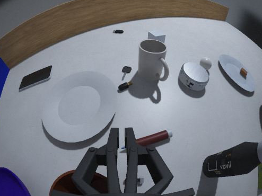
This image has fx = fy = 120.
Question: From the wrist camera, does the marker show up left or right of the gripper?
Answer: Right

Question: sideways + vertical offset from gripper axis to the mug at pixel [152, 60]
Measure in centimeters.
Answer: 6.9cm right / 6.7cm up

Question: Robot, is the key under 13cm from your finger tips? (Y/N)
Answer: N

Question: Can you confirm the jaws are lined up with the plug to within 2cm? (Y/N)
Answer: Y

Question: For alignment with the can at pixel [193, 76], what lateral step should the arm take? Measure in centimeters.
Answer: 18.2cm right

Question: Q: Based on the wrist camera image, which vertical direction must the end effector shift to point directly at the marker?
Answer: Down

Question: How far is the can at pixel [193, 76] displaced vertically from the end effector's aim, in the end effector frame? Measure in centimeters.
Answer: 3.8cm up

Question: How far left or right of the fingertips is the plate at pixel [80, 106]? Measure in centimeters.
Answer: 9.7cm left

